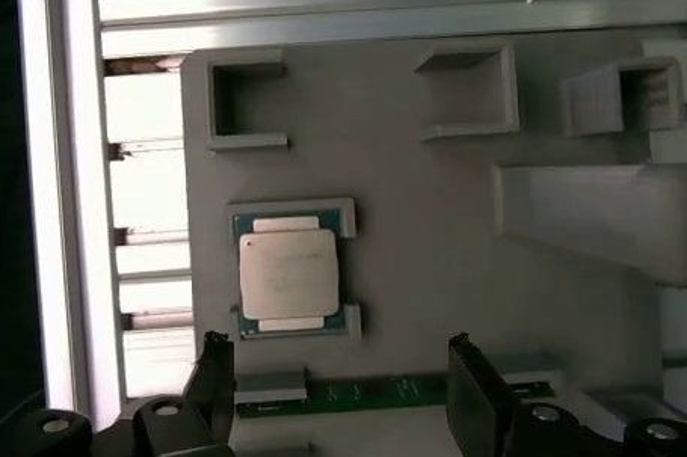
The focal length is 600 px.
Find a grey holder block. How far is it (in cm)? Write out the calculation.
Location: (633, 95)
Endpoints: (562, 100), (681, 92)
Size in pixels = √((681 - 562)² + (100 - 92)²) = 119 px
Physical size ≈ 4.8 cm
Depth = focal length × physical size / size in pixels = 600 × 4.8 / 119 = 24.2 cm
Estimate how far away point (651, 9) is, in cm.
28.6
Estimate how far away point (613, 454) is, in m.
0.099
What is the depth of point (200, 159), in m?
0.273
